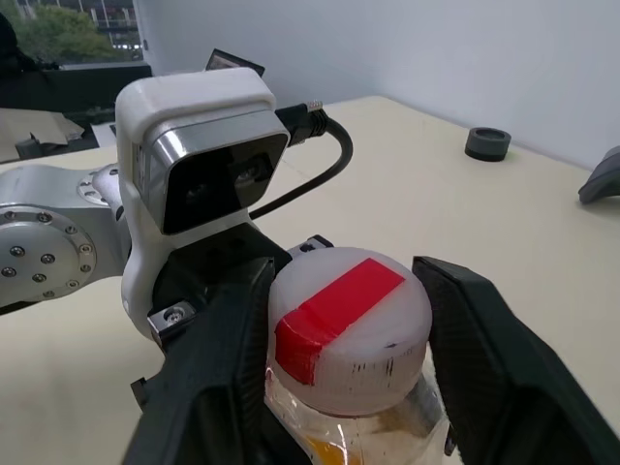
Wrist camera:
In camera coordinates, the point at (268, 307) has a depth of 0.09 m.
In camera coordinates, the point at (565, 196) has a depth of 0.48 m.
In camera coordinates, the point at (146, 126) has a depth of 0.11 m.
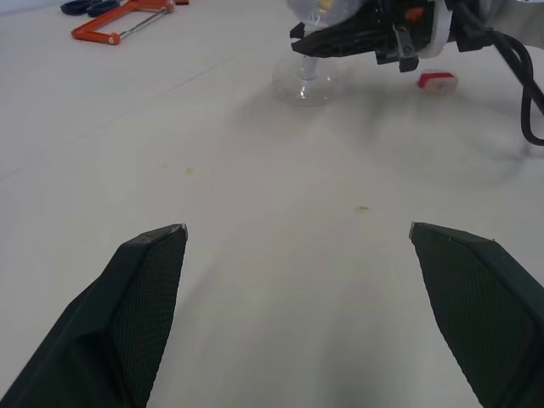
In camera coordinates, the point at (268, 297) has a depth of 0.16 m.
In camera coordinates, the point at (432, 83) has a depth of 0.33 m.
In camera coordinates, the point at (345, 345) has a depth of 0.14 m.
